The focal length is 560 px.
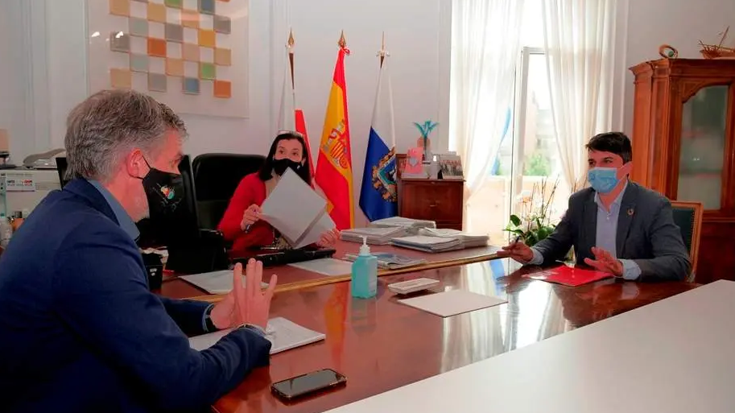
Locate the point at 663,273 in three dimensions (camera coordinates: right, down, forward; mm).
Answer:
(1034, 233, 1954)

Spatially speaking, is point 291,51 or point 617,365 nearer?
point 617,365

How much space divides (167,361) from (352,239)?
1.81m

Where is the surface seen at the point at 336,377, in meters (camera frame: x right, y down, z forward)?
(-0.06, 0.32, 1.02)

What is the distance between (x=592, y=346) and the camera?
1240mm

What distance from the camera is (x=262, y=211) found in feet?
6.89

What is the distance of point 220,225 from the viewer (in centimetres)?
272

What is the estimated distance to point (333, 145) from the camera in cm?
407

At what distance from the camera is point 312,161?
14.1 feet

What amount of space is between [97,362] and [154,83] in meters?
2.97

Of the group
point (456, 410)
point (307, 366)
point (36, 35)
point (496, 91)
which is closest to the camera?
point (456, 410)

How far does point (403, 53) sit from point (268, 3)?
1153 mm

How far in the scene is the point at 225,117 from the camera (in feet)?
12.8

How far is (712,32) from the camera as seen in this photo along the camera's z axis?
194 inches

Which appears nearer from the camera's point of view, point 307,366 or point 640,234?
point 307,366

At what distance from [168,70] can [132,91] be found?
8.89 ft

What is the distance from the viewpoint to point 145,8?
3.51m

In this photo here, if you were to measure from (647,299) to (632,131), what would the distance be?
12.0 feet

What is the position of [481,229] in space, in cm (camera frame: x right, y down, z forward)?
(102, 20, 503)

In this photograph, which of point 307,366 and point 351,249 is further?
point 351,249

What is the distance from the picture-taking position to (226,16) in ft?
12.6

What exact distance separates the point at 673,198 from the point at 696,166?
330 mm

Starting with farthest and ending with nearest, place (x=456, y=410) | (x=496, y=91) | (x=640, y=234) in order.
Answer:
(x=496, y=91) > (x=640, y=234) > (x=456, y=410)
